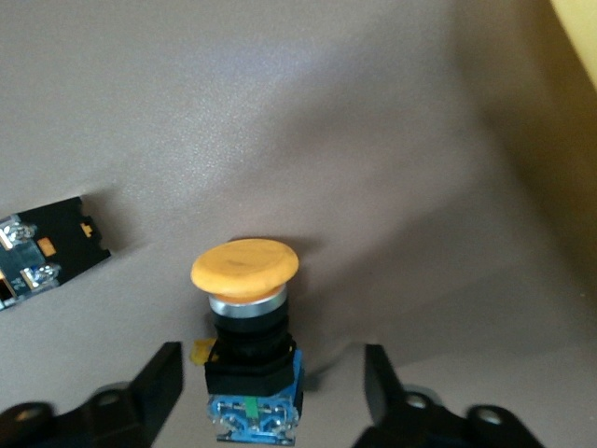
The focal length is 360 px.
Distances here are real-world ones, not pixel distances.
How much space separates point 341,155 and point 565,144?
8.0cm

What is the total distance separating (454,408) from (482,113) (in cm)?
12.9

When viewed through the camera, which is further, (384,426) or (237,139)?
(237,139)

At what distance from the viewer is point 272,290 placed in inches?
5.04

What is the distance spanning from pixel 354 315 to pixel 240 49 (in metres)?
0.117

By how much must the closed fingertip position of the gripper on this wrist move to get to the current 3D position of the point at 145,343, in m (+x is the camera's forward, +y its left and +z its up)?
(0.009, 0.064, 0.003)

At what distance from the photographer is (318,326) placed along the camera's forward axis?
16.0cm

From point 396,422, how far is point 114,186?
13.9 cm

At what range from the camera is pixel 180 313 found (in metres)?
0.166

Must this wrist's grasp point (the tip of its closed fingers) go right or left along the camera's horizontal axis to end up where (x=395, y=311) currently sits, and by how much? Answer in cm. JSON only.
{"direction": "right", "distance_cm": 5.1}

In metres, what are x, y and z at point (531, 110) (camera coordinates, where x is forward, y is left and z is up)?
(0.127, -0.082, 0.041)

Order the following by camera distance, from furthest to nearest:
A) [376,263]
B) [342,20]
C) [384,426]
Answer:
[376,263]
[342,20]
[384,426]

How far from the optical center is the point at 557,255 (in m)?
0.140

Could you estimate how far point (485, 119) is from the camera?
13.0 centimetres

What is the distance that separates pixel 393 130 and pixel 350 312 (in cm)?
7.8

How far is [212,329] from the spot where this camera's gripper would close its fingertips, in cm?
3.3

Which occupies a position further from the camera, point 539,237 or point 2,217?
point 2,217

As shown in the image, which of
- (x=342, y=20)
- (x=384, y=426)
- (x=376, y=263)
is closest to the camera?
(x=384, y=426)

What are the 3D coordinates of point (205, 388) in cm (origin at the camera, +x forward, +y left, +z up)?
(17.5, 4.6, -8.0)

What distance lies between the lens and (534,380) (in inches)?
6.13

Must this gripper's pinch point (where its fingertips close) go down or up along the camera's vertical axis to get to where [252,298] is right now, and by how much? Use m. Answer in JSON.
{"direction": "up", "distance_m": 0.035}

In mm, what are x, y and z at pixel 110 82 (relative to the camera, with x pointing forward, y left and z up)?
(142, 76, 57)

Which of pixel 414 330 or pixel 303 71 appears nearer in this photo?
pixel 303 71

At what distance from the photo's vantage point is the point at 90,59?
0.141 m

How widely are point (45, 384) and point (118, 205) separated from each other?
0.110 metres

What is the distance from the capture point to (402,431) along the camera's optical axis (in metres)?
0.095

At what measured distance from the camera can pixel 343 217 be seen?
0.146 metres
